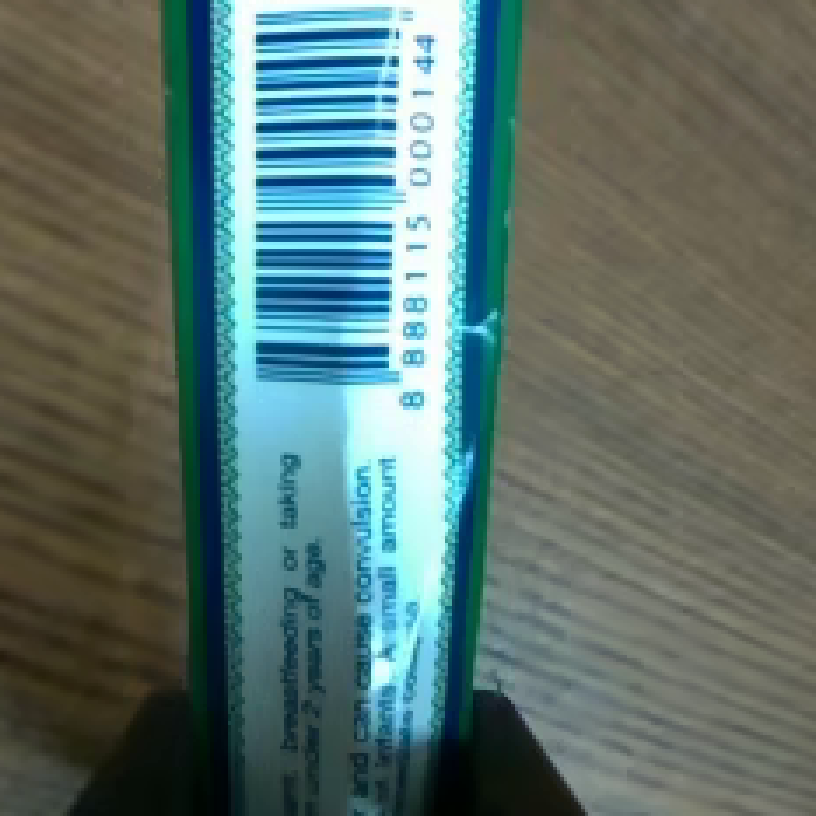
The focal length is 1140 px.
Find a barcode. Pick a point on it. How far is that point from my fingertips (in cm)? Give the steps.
Where the fingertips would meet: pixel (334, 746), depth ~ 9.5 cm
Barcode: pixel (327, 50), depth ~ 6.6 cm
Forward = object depth - fingertip depth = 6.6 - 9.5 = -2.9 cm
Right of the fingertips ~ 0.0 cm
Down from the fingertips ~ -5.1 cm
Distance = sqrt(forward**2 + right**2 + down**2) = sqrt((-2.9)**2 + 0.0**2 + (-5.1)**2) = 5.9 cm
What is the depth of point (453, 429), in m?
0.073
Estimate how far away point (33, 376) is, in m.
0.118
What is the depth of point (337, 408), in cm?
7.1
